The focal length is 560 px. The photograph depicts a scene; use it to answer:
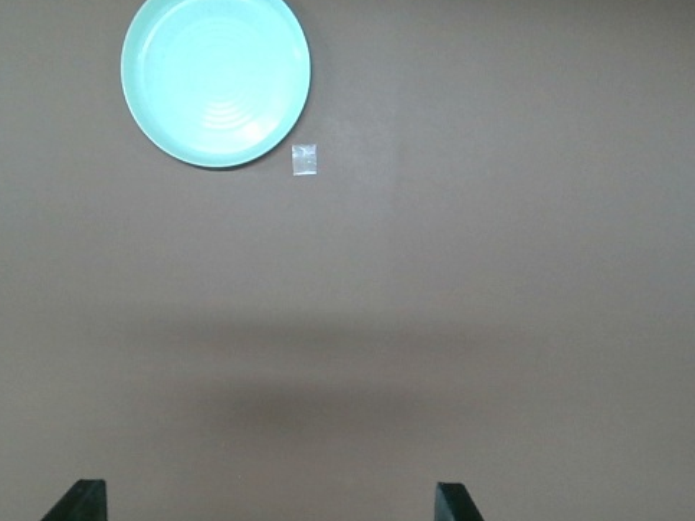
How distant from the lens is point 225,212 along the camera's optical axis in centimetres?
56.5

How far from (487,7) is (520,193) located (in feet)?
0.601

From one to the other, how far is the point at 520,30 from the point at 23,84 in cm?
49.7

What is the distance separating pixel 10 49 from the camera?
0.542m

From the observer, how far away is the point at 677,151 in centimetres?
58.1

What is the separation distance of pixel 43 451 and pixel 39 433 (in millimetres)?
20

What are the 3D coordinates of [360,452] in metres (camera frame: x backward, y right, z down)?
(-0.592, 0.013, 0.206)

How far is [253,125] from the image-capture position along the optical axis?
559 mm

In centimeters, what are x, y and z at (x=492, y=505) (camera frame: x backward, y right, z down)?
(-60.4, 15.7, 26.7)

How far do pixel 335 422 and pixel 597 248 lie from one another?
0.324 meters

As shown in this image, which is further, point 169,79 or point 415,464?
point 415,464

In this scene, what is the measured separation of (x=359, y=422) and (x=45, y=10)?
0.526 meters

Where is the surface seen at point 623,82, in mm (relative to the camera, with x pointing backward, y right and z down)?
(-573, 271, -174)

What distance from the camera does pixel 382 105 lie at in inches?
22.20

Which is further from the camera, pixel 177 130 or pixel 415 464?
pixel 415 464

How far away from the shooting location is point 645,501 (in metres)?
0.612

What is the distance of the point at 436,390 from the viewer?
1.937ft

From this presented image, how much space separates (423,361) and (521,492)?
18.2cm

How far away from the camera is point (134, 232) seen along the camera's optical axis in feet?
1.847

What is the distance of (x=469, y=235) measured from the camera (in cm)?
57.8

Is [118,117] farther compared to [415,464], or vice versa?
[415,464]
